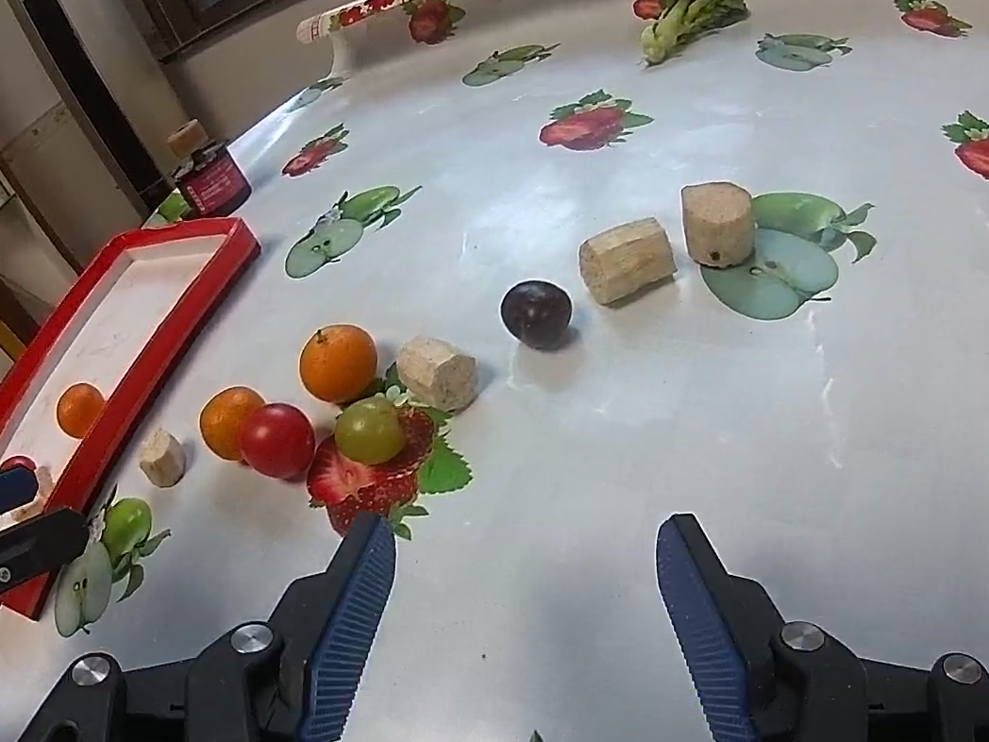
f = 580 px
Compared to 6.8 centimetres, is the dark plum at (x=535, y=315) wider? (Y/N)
N.
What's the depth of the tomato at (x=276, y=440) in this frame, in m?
0.216 metres.
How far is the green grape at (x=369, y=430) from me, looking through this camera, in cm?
21.2 centimetres.
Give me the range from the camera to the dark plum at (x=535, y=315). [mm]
225 millimetres.
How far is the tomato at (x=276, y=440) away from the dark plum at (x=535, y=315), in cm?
11.4 centimetres.
